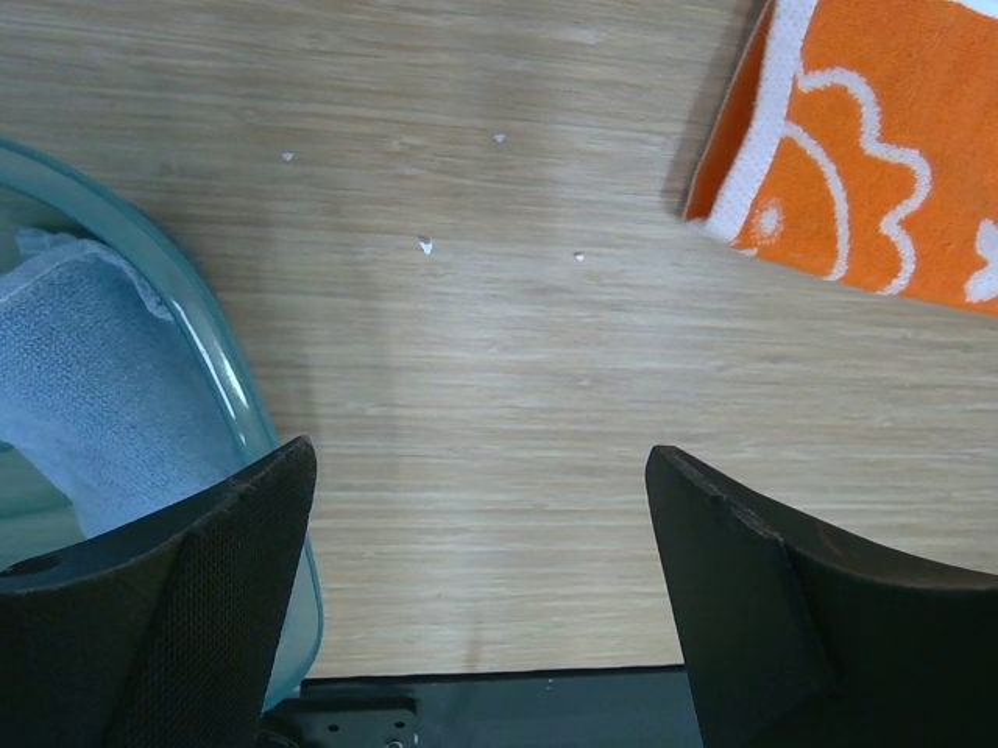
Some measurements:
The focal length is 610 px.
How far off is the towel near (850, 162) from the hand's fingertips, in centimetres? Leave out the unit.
21.2
